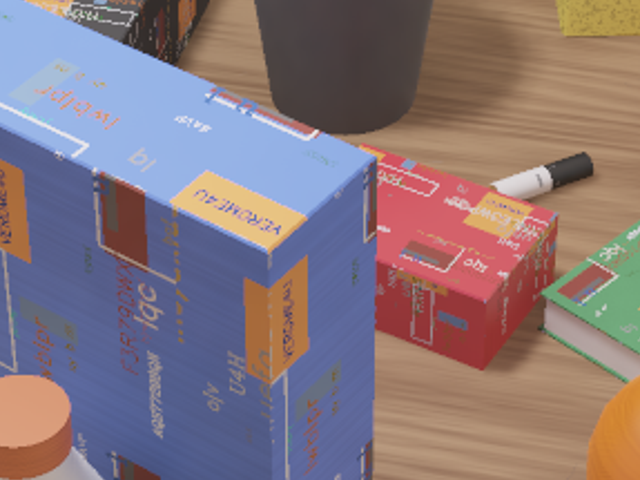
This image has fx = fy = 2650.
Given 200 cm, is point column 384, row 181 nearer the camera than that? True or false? True.
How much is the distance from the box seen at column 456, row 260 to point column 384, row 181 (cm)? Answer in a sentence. The direct distance between the box seen at column 456, row 260 and point column 384, row 181 works out to 5.3 cm.
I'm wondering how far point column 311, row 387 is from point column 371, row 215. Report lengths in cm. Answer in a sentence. The actual distance between point column 371, row 215 and point column 311, row 387 is close to 5.4 cm.
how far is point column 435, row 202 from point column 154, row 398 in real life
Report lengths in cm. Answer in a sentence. The estimated distance from point column 435, row 202 to point column 154, row 398 is 24.6 cm.
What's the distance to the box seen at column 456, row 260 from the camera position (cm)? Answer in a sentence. The box seen at column 456, row 260 has a depth from the camera of 99.0 cm.
